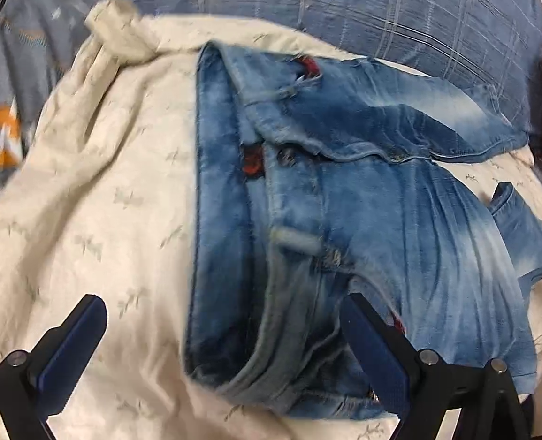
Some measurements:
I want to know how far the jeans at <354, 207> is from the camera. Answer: 21.2 cm.
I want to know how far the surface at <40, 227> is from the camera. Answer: 15.0 cm.
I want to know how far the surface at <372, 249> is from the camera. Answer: 19.3 cm.
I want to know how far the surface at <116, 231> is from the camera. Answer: 17.9 cm.
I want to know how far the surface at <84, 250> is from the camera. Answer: 16.6 cm.
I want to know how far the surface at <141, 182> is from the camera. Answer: 20.3 cm.
